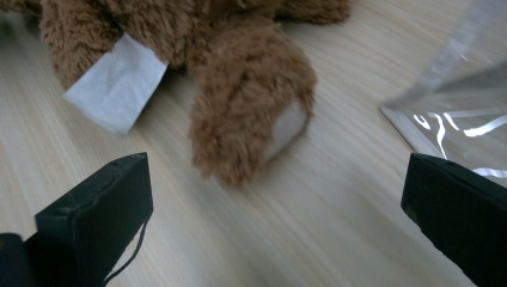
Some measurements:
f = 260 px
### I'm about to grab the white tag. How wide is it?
3.9 cm

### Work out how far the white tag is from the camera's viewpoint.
16.5 cm

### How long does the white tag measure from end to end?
5.8 cm

